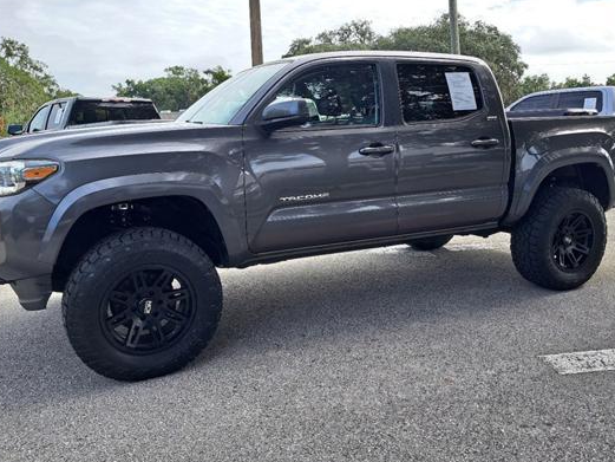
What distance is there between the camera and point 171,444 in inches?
102

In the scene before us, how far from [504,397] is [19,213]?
2688 millimetres

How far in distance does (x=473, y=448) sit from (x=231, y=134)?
214 centimetres

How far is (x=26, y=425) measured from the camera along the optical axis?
109 inches

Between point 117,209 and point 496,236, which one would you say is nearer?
point 117,209

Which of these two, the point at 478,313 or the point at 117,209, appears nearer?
the point at 117,209

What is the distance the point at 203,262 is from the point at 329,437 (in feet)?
4.16

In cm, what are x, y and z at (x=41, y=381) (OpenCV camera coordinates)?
(-153, 86, 326)

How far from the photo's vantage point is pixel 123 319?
126 inches

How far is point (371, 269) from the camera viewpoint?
551 cm

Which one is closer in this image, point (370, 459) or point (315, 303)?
point (370, 459)

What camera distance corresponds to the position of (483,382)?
3.09 meters

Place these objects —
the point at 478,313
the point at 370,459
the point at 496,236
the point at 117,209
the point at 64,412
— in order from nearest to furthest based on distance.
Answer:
the point at 370,459 → the point at 64,412 → the point at 117,209 → the point at 478,313 → the point at 496,236

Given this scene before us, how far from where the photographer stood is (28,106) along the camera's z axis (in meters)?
49.3

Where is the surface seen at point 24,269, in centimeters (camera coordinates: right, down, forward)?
(-152, 21, 301)

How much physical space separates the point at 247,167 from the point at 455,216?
164cm

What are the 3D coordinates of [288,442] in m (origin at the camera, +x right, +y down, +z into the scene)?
(-0.09, 0.95, 2.57)

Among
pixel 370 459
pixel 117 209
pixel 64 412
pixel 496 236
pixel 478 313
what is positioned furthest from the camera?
pixel 496 236

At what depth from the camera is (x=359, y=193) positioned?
3741 mm

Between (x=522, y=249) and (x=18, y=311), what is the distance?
13.4ft

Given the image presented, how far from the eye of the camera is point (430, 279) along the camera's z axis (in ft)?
16.9

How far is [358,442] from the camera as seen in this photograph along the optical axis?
8.36 ft

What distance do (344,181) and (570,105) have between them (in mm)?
8776
